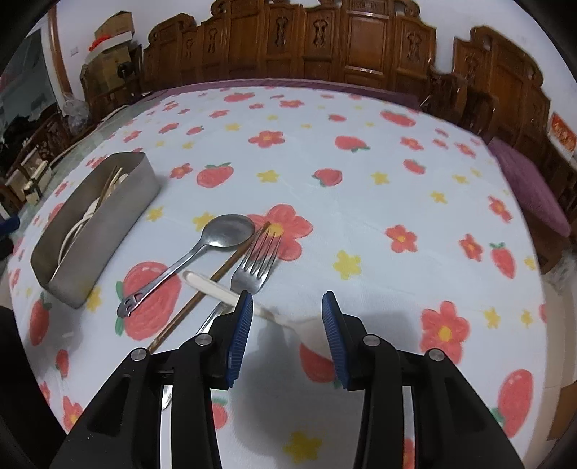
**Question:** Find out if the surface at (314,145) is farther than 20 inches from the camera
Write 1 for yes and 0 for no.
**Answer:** 0

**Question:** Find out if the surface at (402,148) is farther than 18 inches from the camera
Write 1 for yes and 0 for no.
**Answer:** 0

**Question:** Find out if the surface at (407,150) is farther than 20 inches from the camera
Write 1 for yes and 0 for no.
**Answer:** 0

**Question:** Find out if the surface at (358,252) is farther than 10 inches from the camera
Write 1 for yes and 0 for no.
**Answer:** 0

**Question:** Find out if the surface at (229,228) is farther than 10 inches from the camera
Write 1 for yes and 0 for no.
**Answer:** 0

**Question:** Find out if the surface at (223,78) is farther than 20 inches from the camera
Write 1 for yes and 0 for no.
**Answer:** 1

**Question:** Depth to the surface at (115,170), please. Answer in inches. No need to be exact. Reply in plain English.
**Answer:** Depth: 10 inches.

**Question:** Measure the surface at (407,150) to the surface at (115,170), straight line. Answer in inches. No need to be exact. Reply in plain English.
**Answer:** About 18 inches apart.

